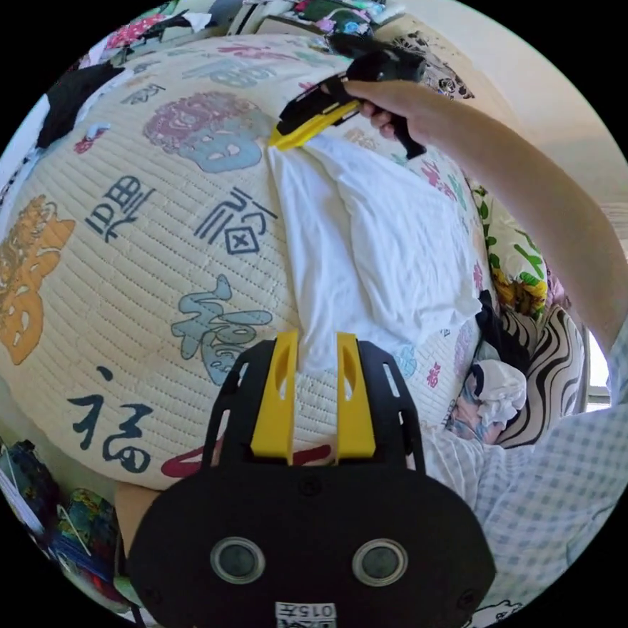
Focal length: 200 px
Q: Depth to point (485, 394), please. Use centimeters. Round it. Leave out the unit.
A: 37
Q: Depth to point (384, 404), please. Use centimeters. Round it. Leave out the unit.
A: 7
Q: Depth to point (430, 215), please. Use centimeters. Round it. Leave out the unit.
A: 38
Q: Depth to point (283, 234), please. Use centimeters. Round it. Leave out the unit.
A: 21
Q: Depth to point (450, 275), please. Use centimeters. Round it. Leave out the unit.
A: 40
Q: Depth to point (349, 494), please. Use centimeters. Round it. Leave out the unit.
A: 4
